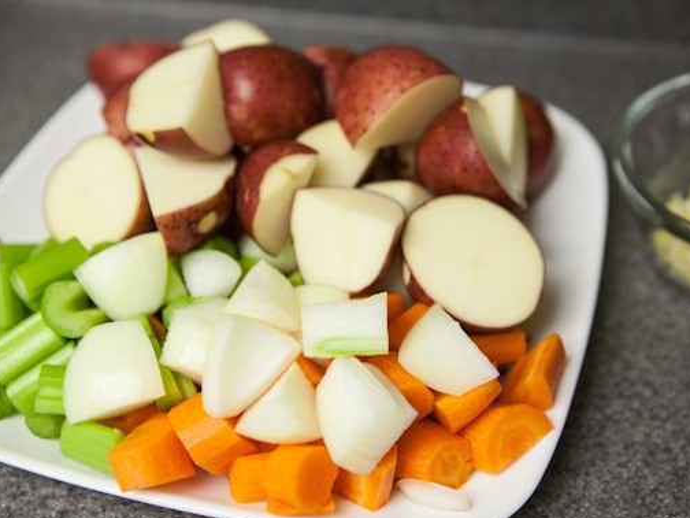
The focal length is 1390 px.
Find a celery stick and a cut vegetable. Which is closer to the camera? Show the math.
Celery stick: pixel (47, 269), depth ≈ 50.0 cm
Cut vegetable: pixel (360, 414), depth ≈ 44.6 cm
Depths: 44.6 < 50.0
Closer: cut vegetable
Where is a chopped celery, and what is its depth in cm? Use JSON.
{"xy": [22, 348], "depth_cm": 49.1}
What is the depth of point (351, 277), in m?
0.50
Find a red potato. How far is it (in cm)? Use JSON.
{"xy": [473, 262], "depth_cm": 49.9}
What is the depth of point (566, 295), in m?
0.53
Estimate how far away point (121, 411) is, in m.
0.47
